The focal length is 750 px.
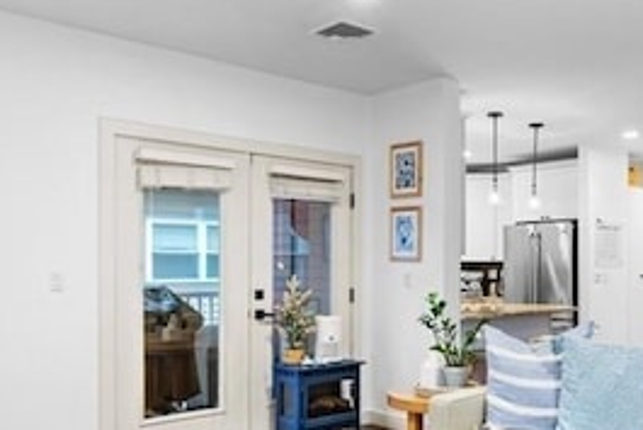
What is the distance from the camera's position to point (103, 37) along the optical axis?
4.58 m

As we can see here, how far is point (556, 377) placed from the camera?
310cm

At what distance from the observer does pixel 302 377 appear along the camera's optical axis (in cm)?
485

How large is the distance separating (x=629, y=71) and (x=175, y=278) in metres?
3.30

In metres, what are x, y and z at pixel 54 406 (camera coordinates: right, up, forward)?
(-1.47, -1.08, 4.24)

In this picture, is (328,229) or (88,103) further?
(328,229)

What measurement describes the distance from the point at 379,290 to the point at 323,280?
16.9 inches

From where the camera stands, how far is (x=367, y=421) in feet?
18.4

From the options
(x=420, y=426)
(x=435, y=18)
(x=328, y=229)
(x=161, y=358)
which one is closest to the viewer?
(x=420, y=426)

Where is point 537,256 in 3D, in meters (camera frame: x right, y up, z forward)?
(2.47, -0.48, 8.28)

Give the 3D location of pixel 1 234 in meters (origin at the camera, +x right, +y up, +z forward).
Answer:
(-1.66, -0.12, 4.14)

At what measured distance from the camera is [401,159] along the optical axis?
554cm

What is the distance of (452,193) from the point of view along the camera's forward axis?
17.1ft

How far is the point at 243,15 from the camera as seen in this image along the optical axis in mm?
4159

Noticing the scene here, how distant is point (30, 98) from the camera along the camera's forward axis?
4.31 metres

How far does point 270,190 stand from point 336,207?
0.63 metres

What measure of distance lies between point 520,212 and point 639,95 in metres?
3.30

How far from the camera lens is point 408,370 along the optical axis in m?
5.33

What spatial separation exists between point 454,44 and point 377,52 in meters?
0.50

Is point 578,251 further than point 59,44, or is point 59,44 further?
point 578,251

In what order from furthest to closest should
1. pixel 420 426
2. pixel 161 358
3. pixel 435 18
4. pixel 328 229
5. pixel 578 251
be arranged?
pixel 578 251, pixel 328 229, pixel 161 358, pixel 435 18, pixel 420 426

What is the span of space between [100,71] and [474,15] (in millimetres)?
2156

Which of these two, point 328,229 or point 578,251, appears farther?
point 578,251
